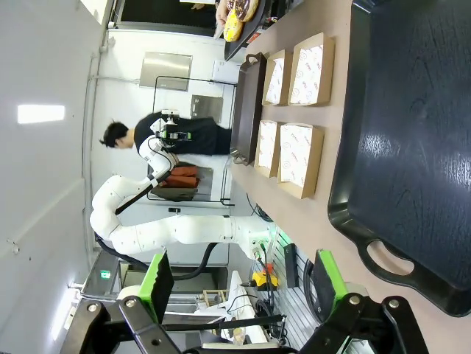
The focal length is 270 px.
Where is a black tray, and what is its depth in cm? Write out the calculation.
Pixel: (247, 73)
Opposite edges: (242, 163), (253, 55)
Span in pixels = √((253 − 242)² + (163 − 55)²) = 109 px
Real span ≈ 41.1 cm
Distance from the camera = focal length × real span / span in pixels = 270 × 41.1 / 109 = 101.8 cm
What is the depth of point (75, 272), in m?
3.33
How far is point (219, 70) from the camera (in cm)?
423.8
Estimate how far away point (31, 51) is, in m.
1.79
